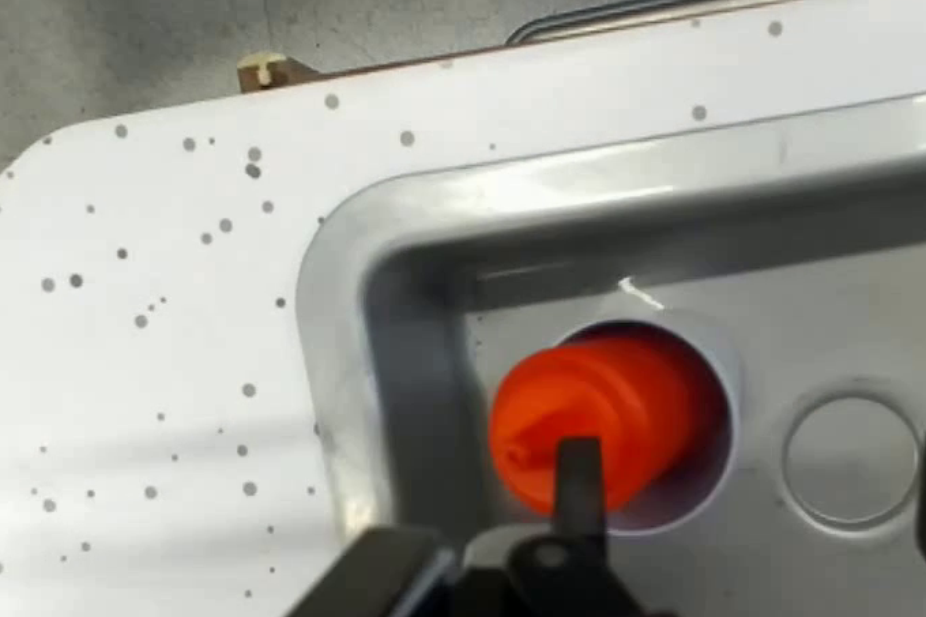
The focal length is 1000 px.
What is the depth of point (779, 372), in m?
0.277
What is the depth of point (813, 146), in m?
0.207
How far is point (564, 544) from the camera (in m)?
0.127
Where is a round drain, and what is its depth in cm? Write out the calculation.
Position in the image: (853, 451)
Edges: (851, 395), (851, 529)
Apparent size = 529 - 395 = 134 px
True size ~ 3.8 cm
Depth = focal length * true size / apparent size = 1000 * 3.8 / 134 = 28.4 cm
